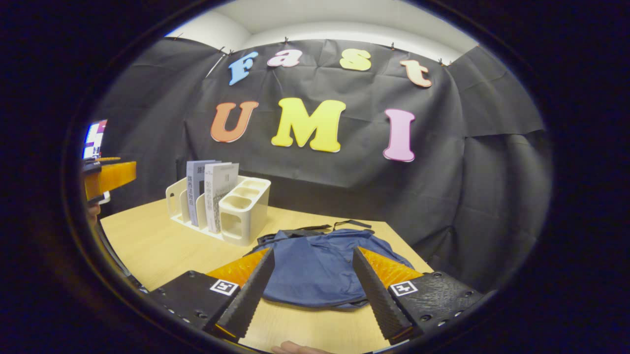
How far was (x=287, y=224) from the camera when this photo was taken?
25.76 inches

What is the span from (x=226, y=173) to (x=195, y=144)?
0.651 m

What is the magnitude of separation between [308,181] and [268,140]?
1.064 ft

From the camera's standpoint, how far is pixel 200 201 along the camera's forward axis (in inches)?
16.51

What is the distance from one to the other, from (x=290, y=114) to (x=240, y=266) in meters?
0.834

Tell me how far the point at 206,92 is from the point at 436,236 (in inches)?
72.83

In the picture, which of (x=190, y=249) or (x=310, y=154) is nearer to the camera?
(x=190, y=249)

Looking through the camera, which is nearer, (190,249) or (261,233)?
(190,249)

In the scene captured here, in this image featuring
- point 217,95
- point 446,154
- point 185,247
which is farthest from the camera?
point 217,95

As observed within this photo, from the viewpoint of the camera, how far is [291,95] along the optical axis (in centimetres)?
73.6

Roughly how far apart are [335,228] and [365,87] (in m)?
0.852

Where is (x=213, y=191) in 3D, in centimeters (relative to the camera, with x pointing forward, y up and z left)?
(42.7, 0.2, 30.1)

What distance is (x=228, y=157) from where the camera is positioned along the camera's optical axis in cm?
80.4

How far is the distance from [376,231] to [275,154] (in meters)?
0.644

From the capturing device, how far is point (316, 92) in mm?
718

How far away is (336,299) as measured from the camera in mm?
232

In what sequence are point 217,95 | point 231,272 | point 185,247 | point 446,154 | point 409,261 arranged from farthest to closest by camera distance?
point 217,95, point 446,154, point 409,261, point 185,247, point 231,272

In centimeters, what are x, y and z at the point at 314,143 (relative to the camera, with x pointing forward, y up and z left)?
(74.9, 26.4, -0.9)

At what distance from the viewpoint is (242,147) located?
791 mm

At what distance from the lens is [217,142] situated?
805 mm

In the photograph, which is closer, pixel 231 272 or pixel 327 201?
pixel 231 272

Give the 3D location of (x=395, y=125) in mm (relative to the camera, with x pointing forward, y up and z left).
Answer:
(653, 367, -407)

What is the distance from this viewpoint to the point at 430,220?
68.3 centimetres
